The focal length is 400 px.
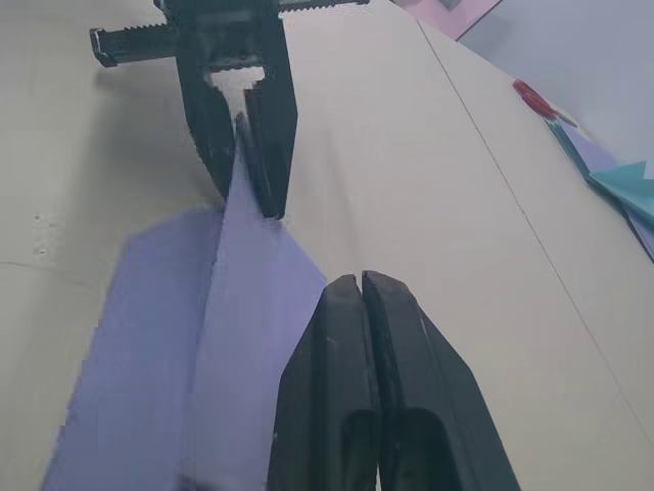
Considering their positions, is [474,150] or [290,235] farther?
[474,150]

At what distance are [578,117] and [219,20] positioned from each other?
0.792 meters

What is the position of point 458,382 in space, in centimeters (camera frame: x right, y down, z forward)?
(2.1, 2.2, 6.3)

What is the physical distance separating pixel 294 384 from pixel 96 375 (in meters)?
0.073

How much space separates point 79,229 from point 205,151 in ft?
0.164

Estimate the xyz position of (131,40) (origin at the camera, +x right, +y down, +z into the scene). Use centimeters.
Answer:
(-8.1, -8.4, 16.4)

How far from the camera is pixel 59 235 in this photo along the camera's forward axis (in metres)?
0.122

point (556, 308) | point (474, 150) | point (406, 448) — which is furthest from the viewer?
point (474, 150)

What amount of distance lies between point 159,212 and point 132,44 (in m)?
0.077

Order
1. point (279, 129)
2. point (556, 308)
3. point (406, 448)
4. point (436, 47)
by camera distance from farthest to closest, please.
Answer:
point (436, 47) > point (556, 308) > point (279, 129) > point (406, 448)

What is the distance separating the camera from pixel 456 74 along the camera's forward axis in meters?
0.465

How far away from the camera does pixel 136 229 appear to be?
0.137 metres

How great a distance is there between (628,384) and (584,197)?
0.790 feet

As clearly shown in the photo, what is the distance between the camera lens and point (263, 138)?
140 millimetres

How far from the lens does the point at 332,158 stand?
22.2cm

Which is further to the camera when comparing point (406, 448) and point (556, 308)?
point (556, 308)

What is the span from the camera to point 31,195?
0.124 metres

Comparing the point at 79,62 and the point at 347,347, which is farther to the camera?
the point at 79,62

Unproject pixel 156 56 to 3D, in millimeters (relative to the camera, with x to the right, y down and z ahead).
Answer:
(-73, -80, 171)

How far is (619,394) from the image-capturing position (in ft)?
0.741

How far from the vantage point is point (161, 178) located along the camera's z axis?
15.1 centimetres

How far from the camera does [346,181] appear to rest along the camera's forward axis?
0.216m

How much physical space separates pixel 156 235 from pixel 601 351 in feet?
0.862
